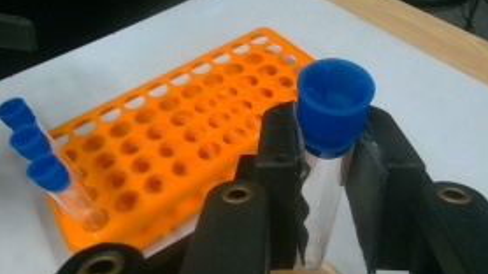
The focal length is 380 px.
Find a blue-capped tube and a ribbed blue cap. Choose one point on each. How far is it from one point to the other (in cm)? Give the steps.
Blue-capped tube: pixel (50, 173), depth ≈ 19.8 cm
Ribbed blue cap: pixel (16, 115), depth ≈ 22.2 cm
Difference across the image ≈ 4.6 cm
Depth difference = 22.2 - 19.8 = 2.4 cm
Total distance = sqrt(difference across the image^2 + depth difference^2) = sqrt(4.6^2 + 2.4^2) = 5.2 cm
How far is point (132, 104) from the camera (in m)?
0.389
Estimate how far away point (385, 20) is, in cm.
51.3
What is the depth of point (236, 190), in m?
0.070
